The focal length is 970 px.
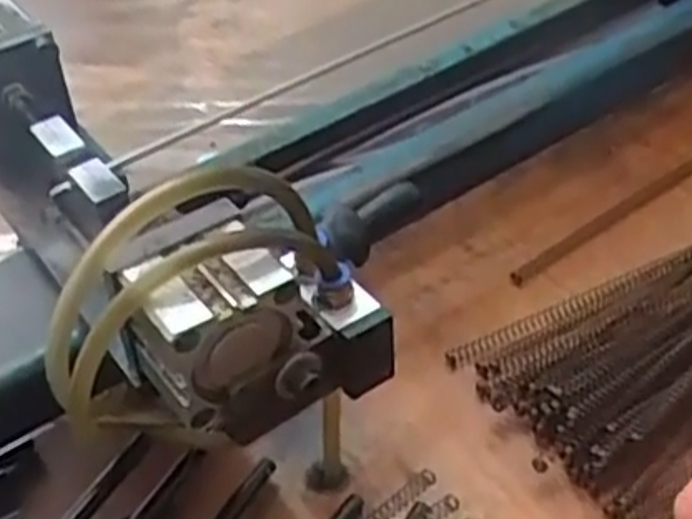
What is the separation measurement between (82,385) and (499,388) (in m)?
0.219

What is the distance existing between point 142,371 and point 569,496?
21.0 centimetres

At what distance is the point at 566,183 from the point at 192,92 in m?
0.282

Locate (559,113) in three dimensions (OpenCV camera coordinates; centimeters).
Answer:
(12.2, -8.3, 55.7)

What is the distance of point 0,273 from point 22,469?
0.097 meters

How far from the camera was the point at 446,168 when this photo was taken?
518 millimetres

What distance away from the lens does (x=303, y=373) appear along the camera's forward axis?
0.366m

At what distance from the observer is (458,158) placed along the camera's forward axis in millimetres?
519

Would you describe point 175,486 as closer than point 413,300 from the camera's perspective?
Yes

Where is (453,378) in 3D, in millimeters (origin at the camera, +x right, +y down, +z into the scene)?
(57, 63, 511)

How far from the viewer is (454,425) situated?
488 mm

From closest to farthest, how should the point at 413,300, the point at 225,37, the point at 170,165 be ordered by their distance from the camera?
the point at 413,300, the point at 170,165, the point at 225,37

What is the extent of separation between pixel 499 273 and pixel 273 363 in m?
0.239

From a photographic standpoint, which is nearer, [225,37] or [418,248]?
[418,248]

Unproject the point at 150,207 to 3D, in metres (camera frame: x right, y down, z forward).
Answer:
(-0.068, -0.018, 0.337)

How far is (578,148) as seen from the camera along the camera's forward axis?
1.984ft

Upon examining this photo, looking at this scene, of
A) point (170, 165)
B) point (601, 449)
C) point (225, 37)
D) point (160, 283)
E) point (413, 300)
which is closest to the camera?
point (160, 283)

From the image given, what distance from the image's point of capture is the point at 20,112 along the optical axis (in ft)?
1.512

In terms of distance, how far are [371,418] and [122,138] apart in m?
0.297

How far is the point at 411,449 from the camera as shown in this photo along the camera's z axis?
48.0cm

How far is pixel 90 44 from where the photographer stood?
0.763 m

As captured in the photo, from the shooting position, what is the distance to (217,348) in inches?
13.30

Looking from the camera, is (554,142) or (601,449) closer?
(601,449)
